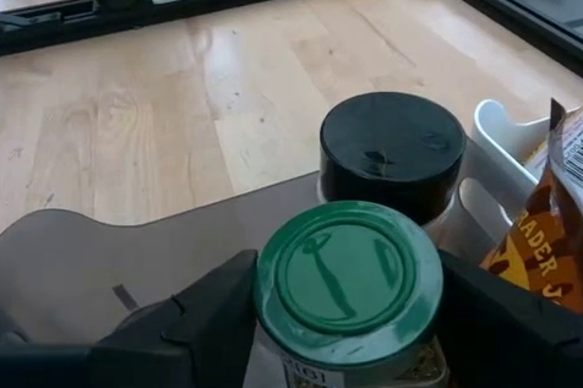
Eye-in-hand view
What's the approach distance from the fingertips to the black shaker lid @ (x=390, y=146)? Reply in plain English. 2.0 cm or so.
sideways offset the black shaker lid @ (x=390, y=146) vs gripper
Reply in plain English. Close to 1.6 cm to the right.
How big is the gap between the gripper tips and the green-lidded jar @ (x=350, y=279)? Reply in plain English. It's 1.6 cm.
How far is the black shaker lid @ (x=390, y=146) displaced vertically from the end effector's aim, in the end effector frame? Reply in plain English. Jog 2.9 cm up.
